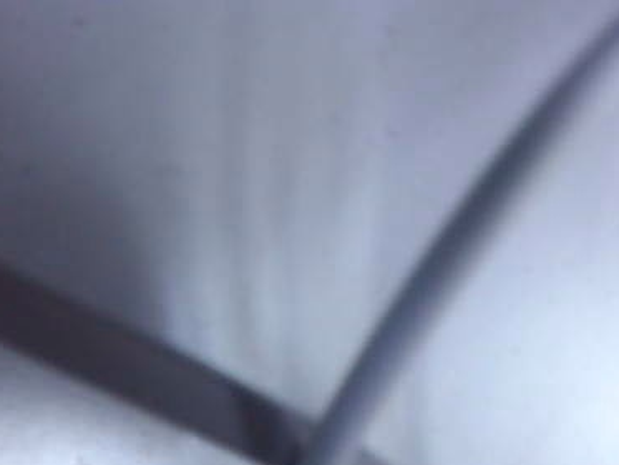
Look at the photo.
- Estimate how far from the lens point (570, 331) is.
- Roughly 0.123 meters
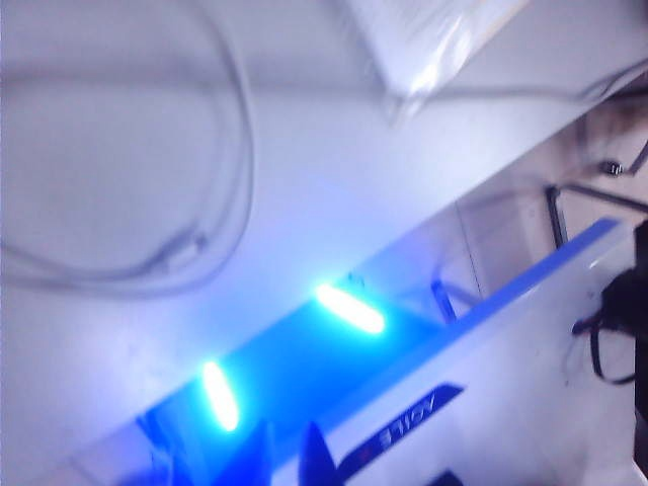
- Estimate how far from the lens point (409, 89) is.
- Roughly 0.291 meters
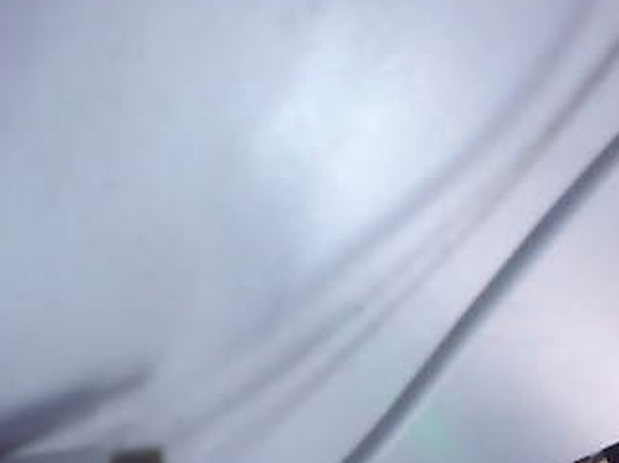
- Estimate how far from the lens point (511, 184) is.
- Roughly 0.123 meters
